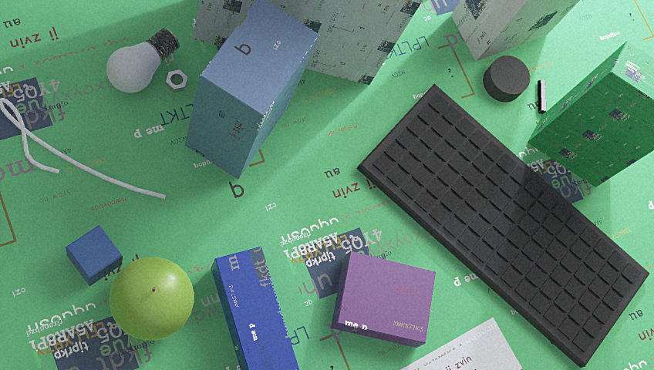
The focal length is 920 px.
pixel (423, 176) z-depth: 93.6 cm
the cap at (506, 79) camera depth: 98.9 cm
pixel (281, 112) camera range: 90.2 cm
